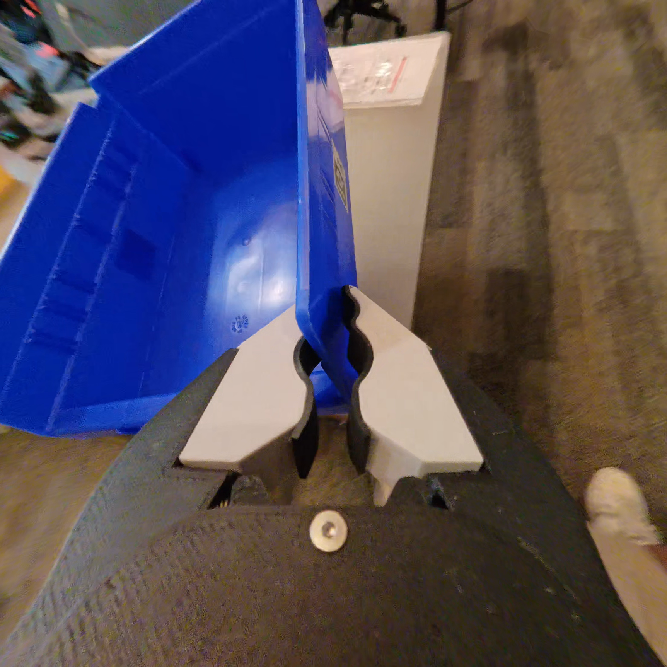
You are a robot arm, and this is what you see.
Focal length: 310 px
The estimated depth of the white box at (388, 188) from the camera is 17.1 inches.
The estimated depth of point (152, 209) from the camera is 11.2 inches.
The estimated depth of the large blue plastic bin at (164, 229) from the camera is 11.5 inches.
The estimated depth of point (415, 277) from the camera is 14.3 inches.
The estimated depth of point (450, 379) from the camera is 3.4 inches.
The estimated depth of point (620, 34) from the camera is 56.6 inches.
From where the picture was taken, point (45, 373) is about 7.9 inches away.
Of point (222, 304) and point (451, 89), the one nearer the lens is point (222, 304).
